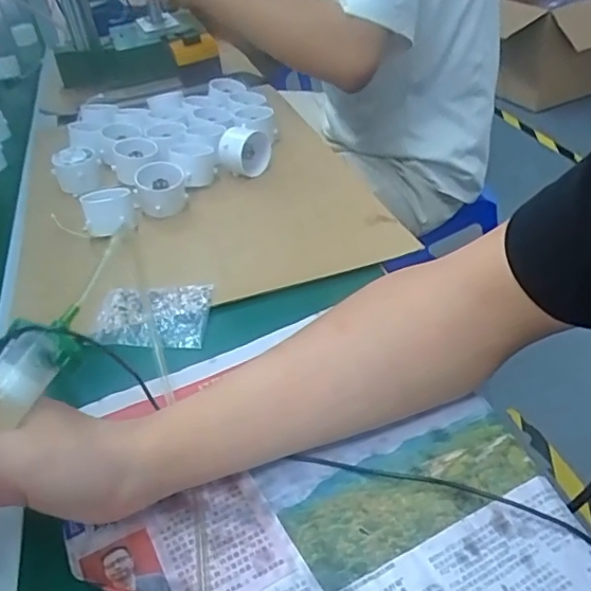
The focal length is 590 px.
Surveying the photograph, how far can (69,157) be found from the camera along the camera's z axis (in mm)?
685

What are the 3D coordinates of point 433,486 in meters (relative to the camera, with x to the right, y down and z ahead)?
(0.080, 0.111, 0.341)

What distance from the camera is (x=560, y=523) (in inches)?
12.52

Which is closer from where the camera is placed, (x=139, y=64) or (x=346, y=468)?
(x=346, y=468)

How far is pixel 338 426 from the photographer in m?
0.352

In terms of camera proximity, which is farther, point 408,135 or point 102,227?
point 408,135

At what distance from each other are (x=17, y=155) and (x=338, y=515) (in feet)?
2.495

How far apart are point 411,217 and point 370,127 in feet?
0.556

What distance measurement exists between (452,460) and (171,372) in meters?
0.209

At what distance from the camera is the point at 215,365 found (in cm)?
44.2

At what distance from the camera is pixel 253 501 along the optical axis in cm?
34.3

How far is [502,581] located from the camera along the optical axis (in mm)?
297

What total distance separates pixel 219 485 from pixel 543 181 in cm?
222.0

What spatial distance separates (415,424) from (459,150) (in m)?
0.767

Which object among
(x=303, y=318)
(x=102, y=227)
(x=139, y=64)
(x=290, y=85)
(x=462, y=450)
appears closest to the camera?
(x=462, y=450)

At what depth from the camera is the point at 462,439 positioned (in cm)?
37.0

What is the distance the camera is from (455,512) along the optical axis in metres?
0.329

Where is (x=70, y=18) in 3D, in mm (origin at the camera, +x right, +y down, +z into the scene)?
(-414, -508, 1091)

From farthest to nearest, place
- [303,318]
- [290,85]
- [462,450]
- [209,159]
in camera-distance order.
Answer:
[290,85], [209,159], [303,318], [462,450]

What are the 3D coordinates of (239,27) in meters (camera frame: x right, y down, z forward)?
(-0.088, -0.420, 0.948)

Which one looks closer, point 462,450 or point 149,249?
point 462,450

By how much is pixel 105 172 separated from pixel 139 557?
49.3 centimetres

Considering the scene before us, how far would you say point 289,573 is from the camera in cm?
30.6
